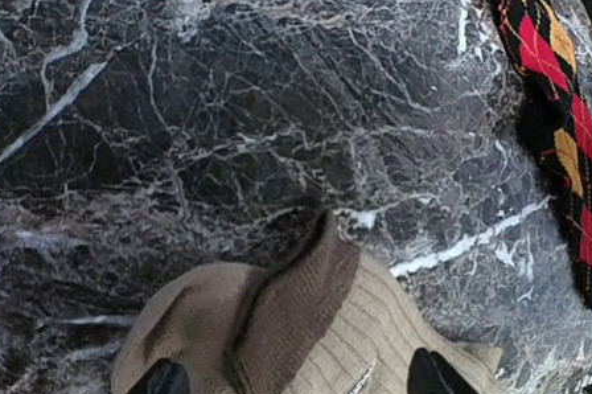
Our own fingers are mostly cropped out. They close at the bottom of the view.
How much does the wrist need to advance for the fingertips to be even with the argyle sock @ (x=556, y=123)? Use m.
Approx. 0.131m.
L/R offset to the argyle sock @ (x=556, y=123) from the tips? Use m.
0.137m to the right.
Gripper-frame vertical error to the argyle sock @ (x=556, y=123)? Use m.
0.009m up.
